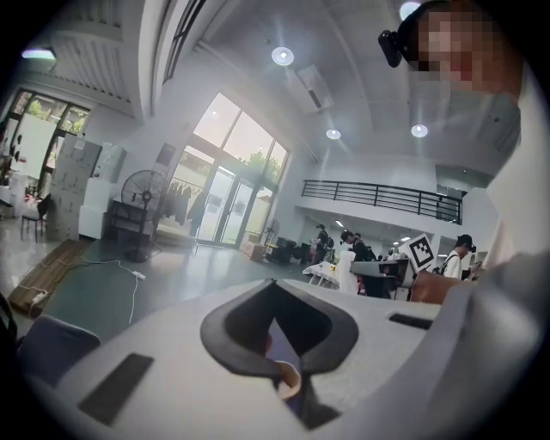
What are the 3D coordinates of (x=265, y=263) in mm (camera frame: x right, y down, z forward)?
(-242, 1464, 3958)

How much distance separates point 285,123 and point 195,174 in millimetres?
3427

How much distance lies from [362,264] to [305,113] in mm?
5093

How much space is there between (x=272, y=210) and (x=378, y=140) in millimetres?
4689

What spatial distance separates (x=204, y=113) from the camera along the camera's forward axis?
2.60m

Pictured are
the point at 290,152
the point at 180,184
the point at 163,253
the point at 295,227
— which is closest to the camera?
the point at 163,253

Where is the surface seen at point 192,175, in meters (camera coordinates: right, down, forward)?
(-2.021, -1.039, 2.872)

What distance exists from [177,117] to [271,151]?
321.3 centimetres

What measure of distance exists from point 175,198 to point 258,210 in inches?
107.56

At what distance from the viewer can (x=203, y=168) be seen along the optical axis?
3.02m

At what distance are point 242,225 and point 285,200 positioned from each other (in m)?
1.99

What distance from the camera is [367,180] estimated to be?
3.98 metres

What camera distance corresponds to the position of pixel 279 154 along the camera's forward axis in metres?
4.85

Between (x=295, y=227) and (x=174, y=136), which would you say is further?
(x=295, y=227)

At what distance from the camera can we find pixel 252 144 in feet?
12.79

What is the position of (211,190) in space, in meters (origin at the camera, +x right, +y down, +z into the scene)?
(-1.690, -0.734, 3.323)

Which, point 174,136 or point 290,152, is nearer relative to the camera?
point 174,136

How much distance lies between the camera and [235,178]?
374.2cm

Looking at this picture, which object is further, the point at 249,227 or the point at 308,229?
the point at 308,229

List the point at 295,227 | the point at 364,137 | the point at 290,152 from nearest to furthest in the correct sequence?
the point at 364,137 < the point at 290,152 < the point at 295,227

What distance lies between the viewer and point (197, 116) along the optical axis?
234.6cm

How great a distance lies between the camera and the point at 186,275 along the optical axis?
1.79 meters

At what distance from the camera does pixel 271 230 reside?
4.59 metres
